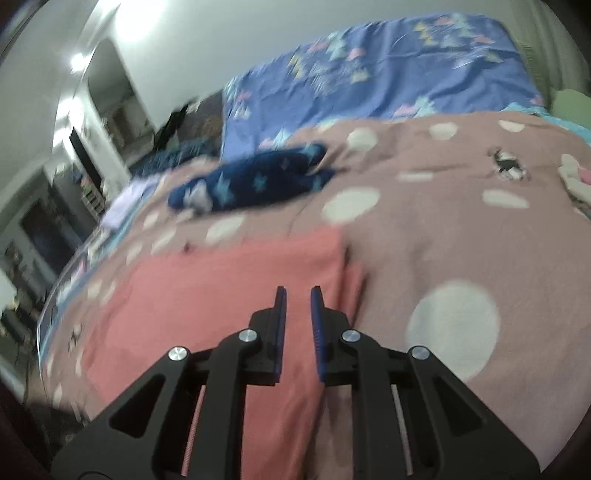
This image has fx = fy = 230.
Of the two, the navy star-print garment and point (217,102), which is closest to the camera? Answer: navy star-print garment
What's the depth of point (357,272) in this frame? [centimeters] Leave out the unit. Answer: 17.5
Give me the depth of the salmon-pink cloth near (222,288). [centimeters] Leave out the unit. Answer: 23.2
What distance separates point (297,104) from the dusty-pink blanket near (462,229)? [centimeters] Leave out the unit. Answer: 90.1
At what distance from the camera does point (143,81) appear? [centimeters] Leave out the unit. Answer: 128.0
